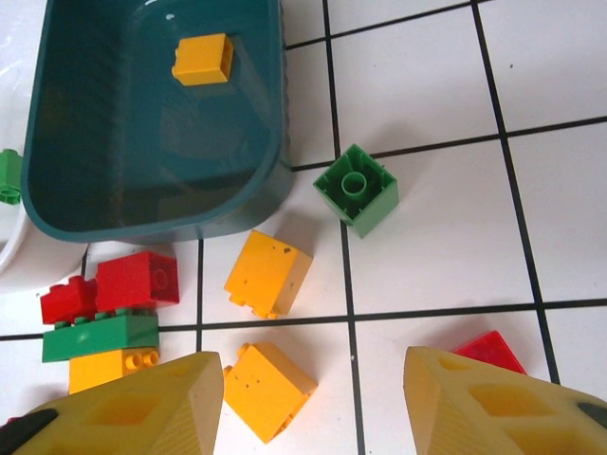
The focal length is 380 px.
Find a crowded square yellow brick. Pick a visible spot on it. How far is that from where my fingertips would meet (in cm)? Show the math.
Where the fingertips would meet: at (311, 369), depth ~ 9.3 cm
Crowded square yellow brick: at (267, 376), depth ~ 19.2 cm
Forward = object depth - fingertip depth = 19.2 - 9.3 = 9.9 cm
Right of the fingertips ~ -2.0 cm
Down from the fingertips ~ 4.0 cm
Total distance = sqrt(forward**2 + right**2 + down**2) = sqrt(9.9**2 + (-2.0)**2 + 4.0**2) = 10.9 cm
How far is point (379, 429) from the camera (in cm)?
20.1
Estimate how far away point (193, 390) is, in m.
0.072
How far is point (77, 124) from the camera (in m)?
0.259
